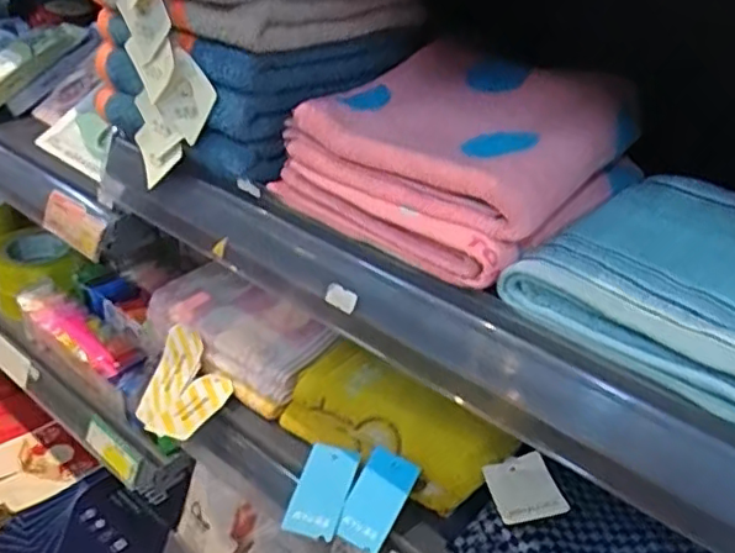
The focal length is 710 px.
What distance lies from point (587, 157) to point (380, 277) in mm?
144

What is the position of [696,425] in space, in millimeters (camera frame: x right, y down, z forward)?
(148, 67, 320)

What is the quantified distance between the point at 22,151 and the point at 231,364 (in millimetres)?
464

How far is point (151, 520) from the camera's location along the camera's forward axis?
1.111m

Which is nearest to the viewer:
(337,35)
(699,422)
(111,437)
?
(699,422)

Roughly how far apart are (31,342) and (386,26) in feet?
2.540

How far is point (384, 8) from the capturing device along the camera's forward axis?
55.1cm

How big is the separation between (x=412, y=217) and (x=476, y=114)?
0.127 meters

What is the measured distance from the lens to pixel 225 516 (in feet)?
2.556

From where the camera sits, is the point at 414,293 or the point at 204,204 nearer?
the point at 414,293

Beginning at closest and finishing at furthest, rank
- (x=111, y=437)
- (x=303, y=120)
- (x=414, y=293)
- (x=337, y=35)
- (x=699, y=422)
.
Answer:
(x=699, y=422), (x=414, y=293), (x=303, y=120), (x=337, y=35), (x=111, y=437)

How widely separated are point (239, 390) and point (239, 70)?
0.292 metres

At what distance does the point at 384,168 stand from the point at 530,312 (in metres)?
0.125

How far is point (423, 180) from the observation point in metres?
0.409

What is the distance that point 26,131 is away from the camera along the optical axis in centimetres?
91.4

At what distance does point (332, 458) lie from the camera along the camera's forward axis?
0.567 meters

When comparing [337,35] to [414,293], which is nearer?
[414,293]

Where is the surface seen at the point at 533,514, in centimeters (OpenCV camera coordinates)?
(10.1, 14.5, 43.4)

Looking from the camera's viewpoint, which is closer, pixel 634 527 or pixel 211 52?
pixel 634 527

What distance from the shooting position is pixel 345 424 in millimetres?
574

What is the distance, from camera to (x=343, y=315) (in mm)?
428

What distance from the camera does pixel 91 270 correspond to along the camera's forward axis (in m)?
1.135

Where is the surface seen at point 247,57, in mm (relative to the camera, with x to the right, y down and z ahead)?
(-80, -145, 473)
